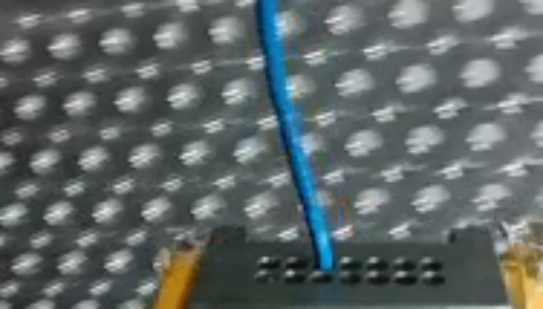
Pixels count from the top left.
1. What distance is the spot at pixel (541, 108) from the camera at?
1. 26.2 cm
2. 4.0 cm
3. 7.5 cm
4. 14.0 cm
1
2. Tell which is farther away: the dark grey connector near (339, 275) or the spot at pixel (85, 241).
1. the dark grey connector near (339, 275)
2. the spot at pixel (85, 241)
2
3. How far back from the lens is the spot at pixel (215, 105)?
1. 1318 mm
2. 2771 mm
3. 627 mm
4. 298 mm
4
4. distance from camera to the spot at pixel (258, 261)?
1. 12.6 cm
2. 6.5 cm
1
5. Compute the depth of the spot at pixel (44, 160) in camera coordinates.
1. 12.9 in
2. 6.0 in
1
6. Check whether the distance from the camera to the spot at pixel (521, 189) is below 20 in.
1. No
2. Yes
2
